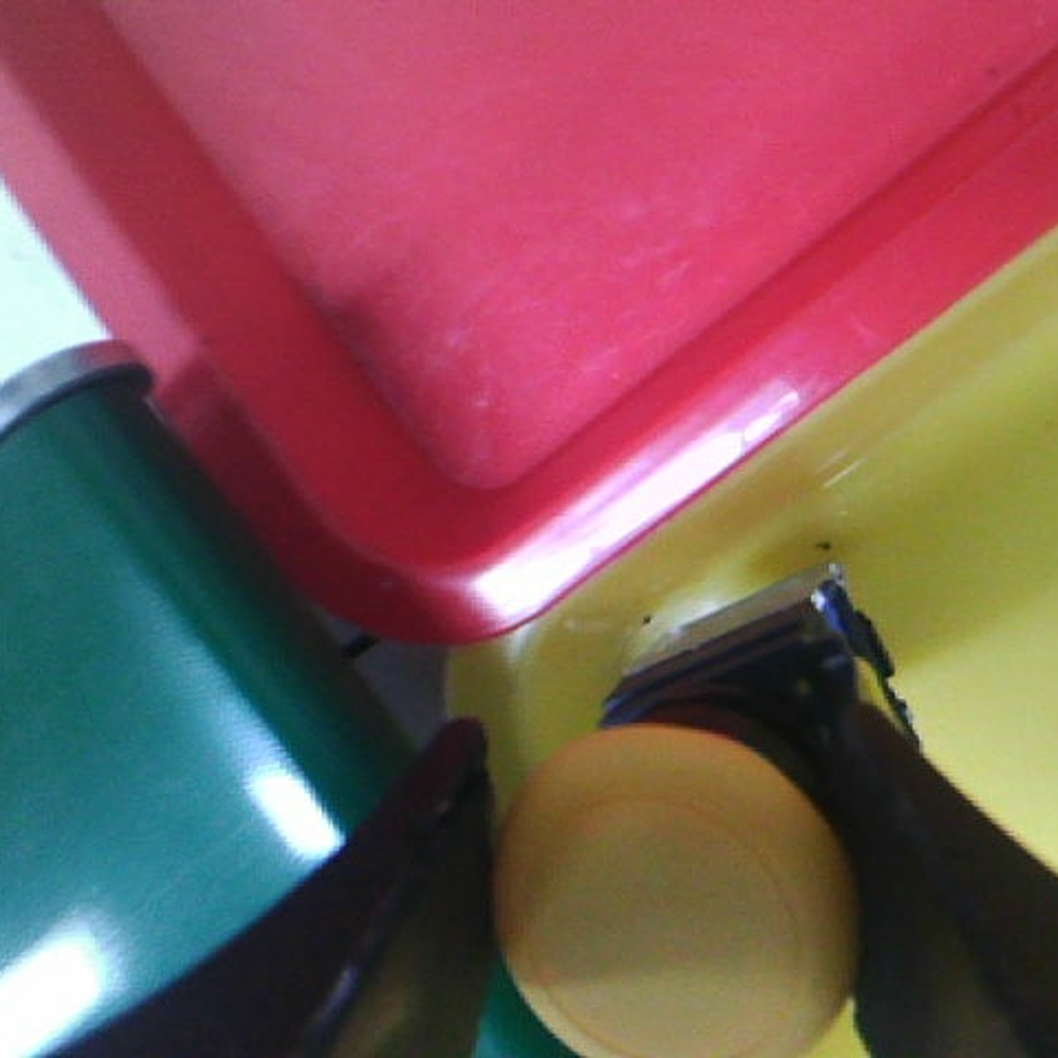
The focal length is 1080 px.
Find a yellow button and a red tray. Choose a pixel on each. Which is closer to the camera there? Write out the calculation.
Yellow button: pixel (679, 904), depth ≈ 9.7 cm
Red tray: pixel (472, 276), depth ≈ 19.6 cm
Depths: 9.7 < 19.6
Closer: yellow button
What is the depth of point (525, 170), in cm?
19.3
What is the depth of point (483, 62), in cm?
19.2
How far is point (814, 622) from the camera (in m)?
0.127
